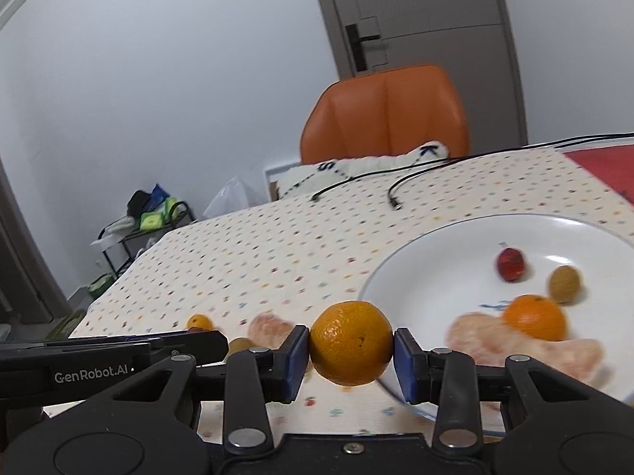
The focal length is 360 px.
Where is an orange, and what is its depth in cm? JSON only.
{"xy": [352, 339], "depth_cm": 12.4}
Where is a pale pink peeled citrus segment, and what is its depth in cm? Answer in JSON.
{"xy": [481, 335], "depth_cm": 18.2}
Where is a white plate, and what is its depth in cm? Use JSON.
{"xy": [443, 276], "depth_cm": 28.0}
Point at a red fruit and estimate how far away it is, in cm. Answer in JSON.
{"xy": [510, 263], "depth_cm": 25.8}
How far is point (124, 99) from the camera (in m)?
1.62
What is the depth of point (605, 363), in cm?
16.6
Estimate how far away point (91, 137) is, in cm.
171.4
